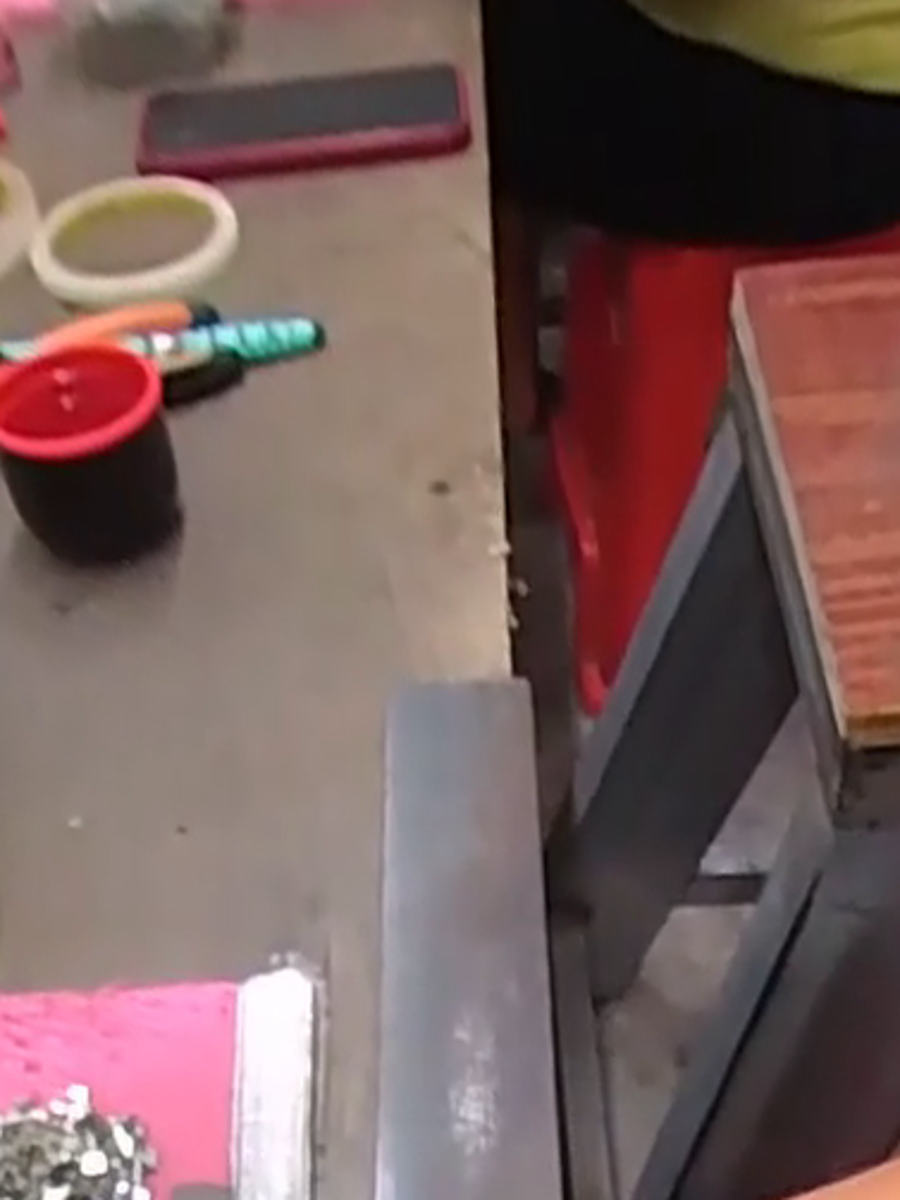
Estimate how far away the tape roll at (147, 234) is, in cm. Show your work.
Endpoints: (28, 254), (239, 227)
Actual size ≈ 10.2 cm
Size in pixels = sqrt((239 - 28)^2 + (254 - 227)^2) = 213 px
Focal length ≈ 1590 px
Depth = focal length * actual size / size in pixels = 1590 * 10.2 / 213 = 76.1 cm
